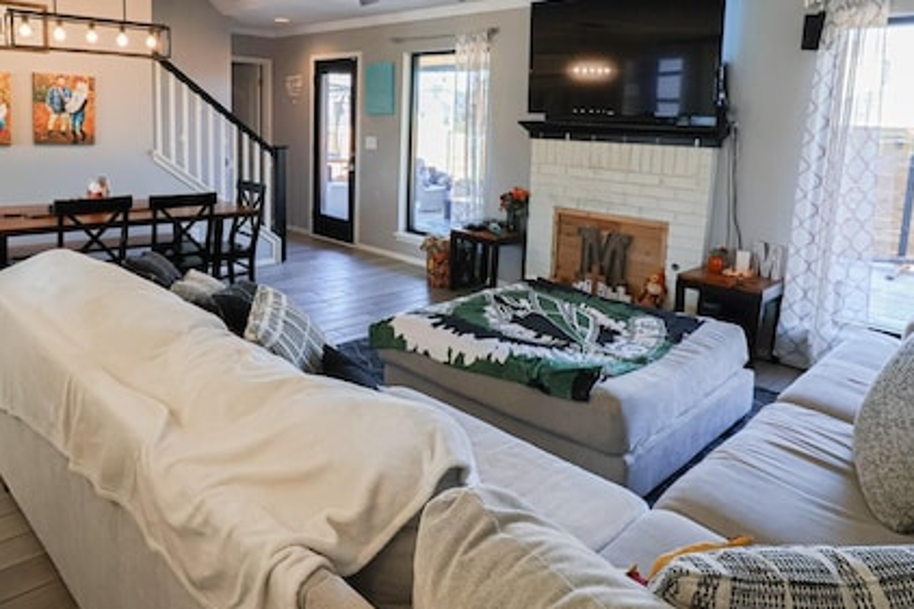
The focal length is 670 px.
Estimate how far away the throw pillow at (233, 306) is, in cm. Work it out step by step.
Edge pixels: (242, 281), (243, 337)
Physical size ≈ 18.3 cm
Size in the image = √((243 - 242)² + (337 - 281)²) = 56 px
Depth = focal length × physical size / size in the image = 670 × 18.3 / 56 = 218.9 cm
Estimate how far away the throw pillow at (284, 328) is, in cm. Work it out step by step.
Edge pixels: (250, 304), (325, 346)
Physical size ≈ 26.8 cm
Size in the image = √((325 - 250)² + (346 - 304)²) = 86 px
Depth = focal length × physical size / size in the image = 670 × 26.8 / 86 = 208.8 cm
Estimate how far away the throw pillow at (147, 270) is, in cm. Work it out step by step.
Edge pixels: (127, 255), (179, 279)
Physical size ≈ 23.1 cm
Size in the image = √((179 - 127)² + (279 - 255)²) = 57 px
Depth = focal length × physical size / size in the image = 670 × 23.1 / 57 = 271.5 cm
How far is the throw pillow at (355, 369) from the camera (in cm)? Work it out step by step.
Edge pixels: (320, 359), (382, 377)
Physical size ≈ 20.7 cm
Size in the image = √((382 - 320)² + (377 - 359)²) = 65 px
Depth = focal length × physical size / size in the image = 670 × 20.7 / 65 = 213.4 cm
